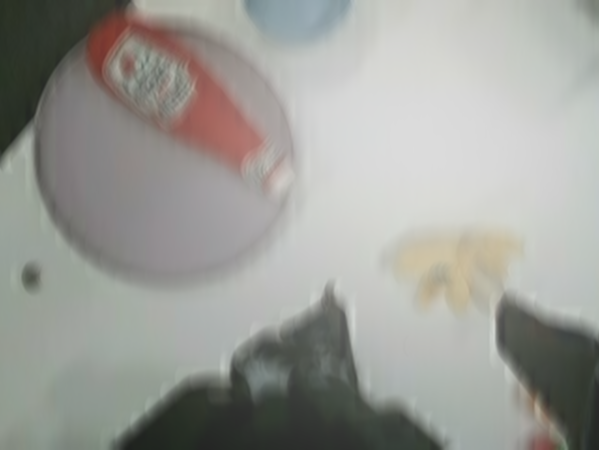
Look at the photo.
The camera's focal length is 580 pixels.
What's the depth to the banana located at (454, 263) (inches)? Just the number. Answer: 23.1
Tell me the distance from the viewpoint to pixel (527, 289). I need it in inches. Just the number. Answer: 23.8
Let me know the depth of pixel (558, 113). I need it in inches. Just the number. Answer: 23.9
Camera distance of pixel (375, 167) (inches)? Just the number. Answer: 23.6
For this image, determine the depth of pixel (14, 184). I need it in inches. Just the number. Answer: 22.8
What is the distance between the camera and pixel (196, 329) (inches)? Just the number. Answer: 23.3
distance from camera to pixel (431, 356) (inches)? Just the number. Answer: 23.6
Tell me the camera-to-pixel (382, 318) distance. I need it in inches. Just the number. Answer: 23.6
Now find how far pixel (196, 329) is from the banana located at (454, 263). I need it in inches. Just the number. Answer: 10.7
